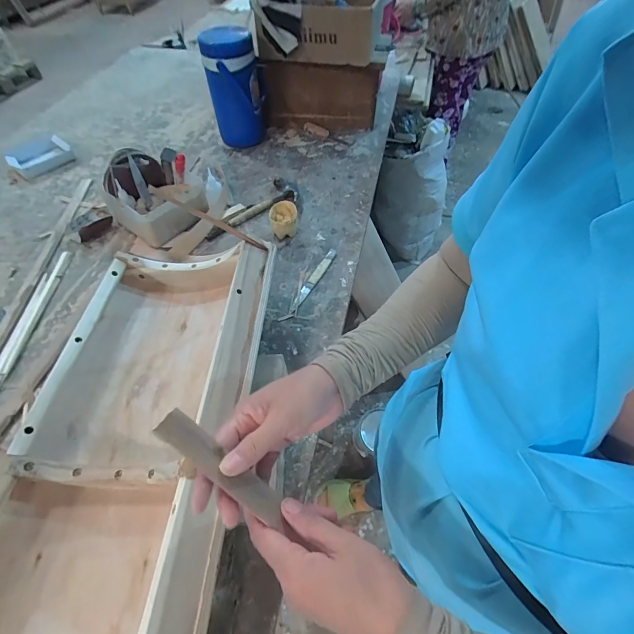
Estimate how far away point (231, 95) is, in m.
0.84
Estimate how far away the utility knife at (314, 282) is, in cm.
67.5
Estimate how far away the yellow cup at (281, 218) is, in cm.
72.9
